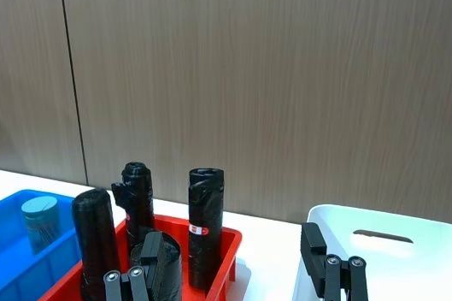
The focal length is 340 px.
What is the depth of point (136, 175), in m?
0.451
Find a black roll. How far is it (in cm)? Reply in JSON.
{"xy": [92, 215], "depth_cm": 36.0}
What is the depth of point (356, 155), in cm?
55.2
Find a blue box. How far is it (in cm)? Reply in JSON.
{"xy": [22, 274], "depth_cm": 38.9}
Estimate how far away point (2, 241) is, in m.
0.537
